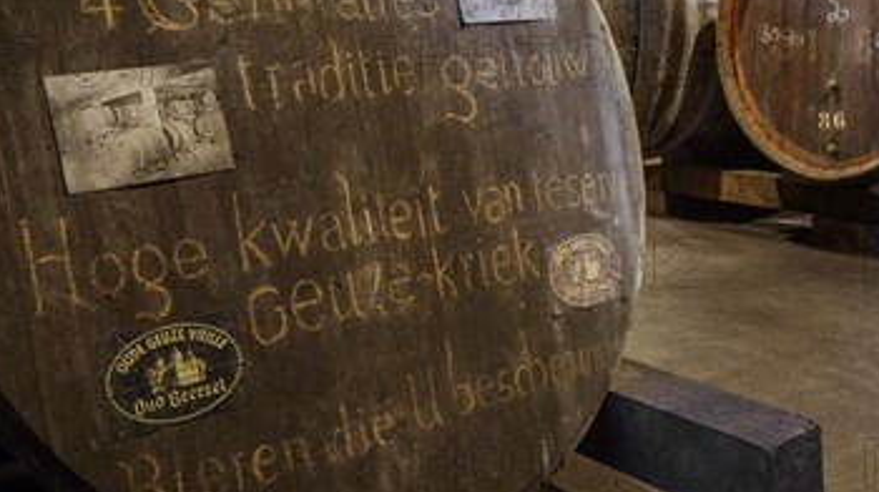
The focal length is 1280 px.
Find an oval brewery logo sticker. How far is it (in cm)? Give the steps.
Position in the image: (174, 372)
Opposite edges: (109, 395), (239, 352)
Size in pixels = sqrt((239 - 109)^2 + (395 - 352)^2) = 137 px
Real size: about 14.7 cm
Distance = focal length * real size / size in pixels = 1280 * 14.7 / 137 = 137.3 cm
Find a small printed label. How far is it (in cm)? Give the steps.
Position in the image: (136, 126)
Opposite edges: (53, 129), (224, 121)
Size in pixels = sqrt((224 - 53)^2 + (129 - 121)^2) = 171 px
Real size: about 18.6 cm
Distance = focal length * real size / size in pixels = 1280 * 18.6 / 171 = 139.2 cm
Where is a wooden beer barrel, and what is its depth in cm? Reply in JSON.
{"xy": [310, 209], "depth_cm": 148.4}
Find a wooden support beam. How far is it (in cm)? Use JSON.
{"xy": [711, 448], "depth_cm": 156.4}
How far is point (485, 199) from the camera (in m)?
1.613
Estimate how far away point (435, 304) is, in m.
1.548
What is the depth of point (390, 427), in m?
1.480
